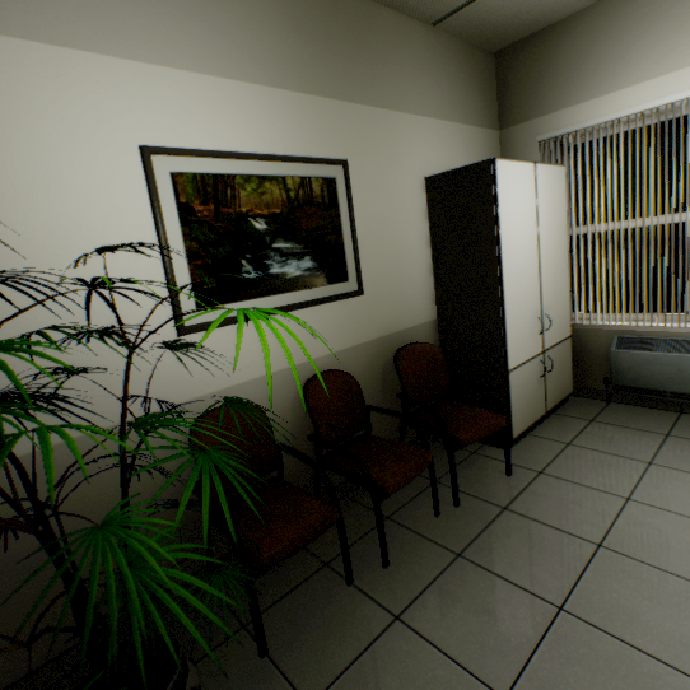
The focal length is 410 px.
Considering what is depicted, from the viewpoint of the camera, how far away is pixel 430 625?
183 cm

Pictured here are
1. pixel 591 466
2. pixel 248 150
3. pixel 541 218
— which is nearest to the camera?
pixel 248 150

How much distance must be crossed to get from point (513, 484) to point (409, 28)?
335 centimetres

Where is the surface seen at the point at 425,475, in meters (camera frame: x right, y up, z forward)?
(0.58, -0.93, 2.98)

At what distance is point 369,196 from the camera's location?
282 cm

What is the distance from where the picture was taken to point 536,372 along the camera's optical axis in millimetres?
3321

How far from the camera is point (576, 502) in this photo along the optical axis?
2.51 metres

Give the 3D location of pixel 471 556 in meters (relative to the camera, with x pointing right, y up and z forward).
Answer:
(0.66, -1.10, 2.18)

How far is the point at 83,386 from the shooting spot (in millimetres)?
1755

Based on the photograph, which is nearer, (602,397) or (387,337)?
(387,337)

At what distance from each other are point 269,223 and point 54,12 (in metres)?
1.22

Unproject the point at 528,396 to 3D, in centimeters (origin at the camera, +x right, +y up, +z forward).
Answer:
(144, -40, 325)

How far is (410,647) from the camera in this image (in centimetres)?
174

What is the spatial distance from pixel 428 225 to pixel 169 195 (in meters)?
2.06

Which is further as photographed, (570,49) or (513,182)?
(570,49)

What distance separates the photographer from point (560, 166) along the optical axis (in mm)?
3386

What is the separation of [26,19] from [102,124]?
1.35ft

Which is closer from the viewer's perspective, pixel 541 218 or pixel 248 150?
pixel 248 150

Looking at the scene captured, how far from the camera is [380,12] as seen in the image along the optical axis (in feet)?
9.04

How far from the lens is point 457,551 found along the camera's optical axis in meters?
2.23

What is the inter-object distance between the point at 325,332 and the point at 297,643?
1.61 m

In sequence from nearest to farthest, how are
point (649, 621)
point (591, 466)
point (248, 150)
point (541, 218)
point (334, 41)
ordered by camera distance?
1. point (649, 621)
2. point (248, 150)
3. point (334, 41)
4. point (591, 466)
5. point (541, 218)

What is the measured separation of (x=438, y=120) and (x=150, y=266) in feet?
8.61
